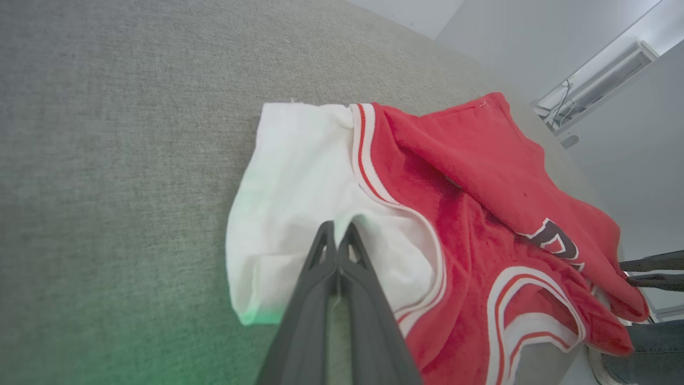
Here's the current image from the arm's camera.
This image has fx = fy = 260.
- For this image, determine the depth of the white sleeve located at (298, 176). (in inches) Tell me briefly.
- Close to 4.8 inches.
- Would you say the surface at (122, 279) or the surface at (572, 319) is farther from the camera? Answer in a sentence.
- The surface at (572, 319) is further away.
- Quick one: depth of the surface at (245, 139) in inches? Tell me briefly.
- About 5.1 inches from the camera.
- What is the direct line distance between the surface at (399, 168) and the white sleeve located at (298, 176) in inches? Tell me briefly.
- Looks like 2.7 inches.
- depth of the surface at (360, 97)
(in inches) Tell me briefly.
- Estimated at 7.6 inches.
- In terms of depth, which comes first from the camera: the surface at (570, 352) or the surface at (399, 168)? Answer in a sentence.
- Pretty sure it's the surface at (399, 168).
